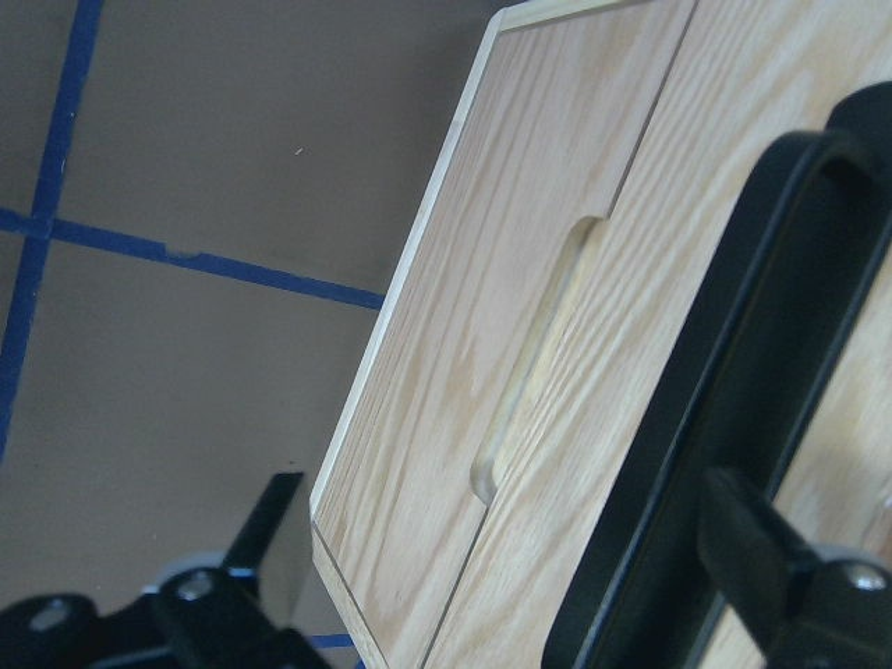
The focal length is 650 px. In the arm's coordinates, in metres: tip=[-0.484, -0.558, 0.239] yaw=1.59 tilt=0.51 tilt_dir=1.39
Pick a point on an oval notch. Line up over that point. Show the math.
Oval notch: at (537, 363)
Where the gripper would land: (279, 292)
Gap right in the image ≈ 0.065 m
Gap up in the image ≈ -0.004 m
Image right, in the arm's axes = (cos(yaw), sin(yaw)) = (cos(1.59), sin(1.59)) = (-0.019, 1.000)
Image up, in the arm's axes = (-sin(yaw), cos(yaw)) = (-1.000, -0.019)
Move = gap right * image right + gap up * image up = 0.065 * (-0.019, 1.000) + (-0.004) * (-1.000, -0.019) = (0.003, 0.065) m
Goal = tip + move = (-0.484, -0.558) + (0.003, 0.065) = (-0.481, -0.493) m
Distance to move = sqrt(0.003^2 + 0.065^2) = 0.065 m
Lined up to begin with (within 0.02 m)? 0.065 >= 0.02, so no
